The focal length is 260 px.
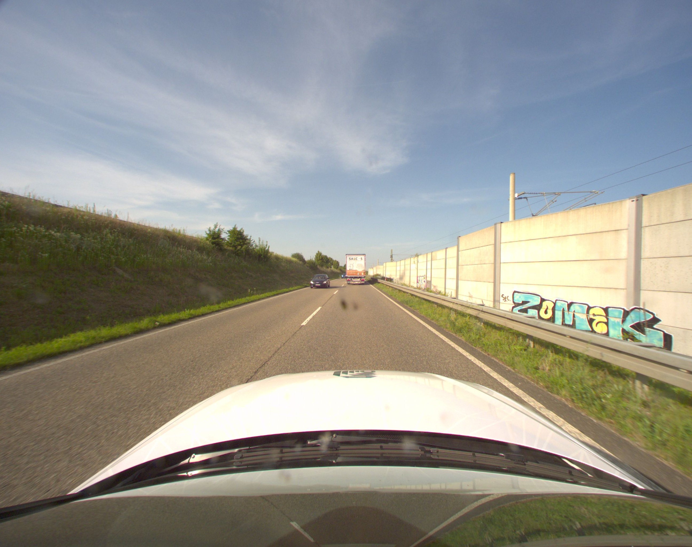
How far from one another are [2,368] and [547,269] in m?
15.6

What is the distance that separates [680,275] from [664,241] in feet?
3.53

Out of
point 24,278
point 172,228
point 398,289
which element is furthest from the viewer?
point 172,228

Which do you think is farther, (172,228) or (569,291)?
(172,228)

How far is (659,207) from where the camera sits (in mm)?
7894

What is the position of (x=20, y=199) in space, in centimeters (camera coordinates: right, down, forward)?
(-1461, -317, 1144)

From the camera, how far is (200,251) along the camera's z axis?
21945 millimetres

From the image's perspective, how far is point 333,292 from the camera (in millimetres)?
20450

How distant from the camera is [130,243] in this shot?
572 inches

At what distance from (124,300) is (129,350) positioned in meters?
7.01

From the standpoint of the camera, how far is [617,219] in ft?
29.6

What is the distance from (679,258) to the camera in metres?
7.39

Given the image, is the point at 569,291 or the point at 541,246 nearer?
the point at 569,291

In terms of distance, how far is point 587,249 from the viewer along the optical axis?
386 inches

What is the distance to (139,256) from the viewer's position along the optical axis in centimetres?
1386

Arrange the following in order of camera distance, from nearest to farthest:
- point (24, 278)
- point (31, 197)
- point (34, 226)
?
point (24, 278)
point (34, 226)
point (31, 197)

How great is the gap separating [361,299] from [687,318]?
38.3ft

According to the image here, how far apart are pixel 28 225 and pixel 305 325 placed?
448 inches

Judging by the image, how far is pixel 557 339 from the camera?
3929 mm

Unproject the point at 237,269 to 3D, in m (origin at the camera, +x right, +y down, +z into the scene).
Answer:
(-10.54, -0.19, 24.12)

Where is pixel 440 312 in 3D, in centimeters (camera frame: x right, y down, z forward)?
(324, 146, 939)

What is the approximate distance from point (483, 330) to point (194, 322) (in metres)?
8.32

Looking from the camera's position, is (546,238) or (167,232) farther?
(167,232)
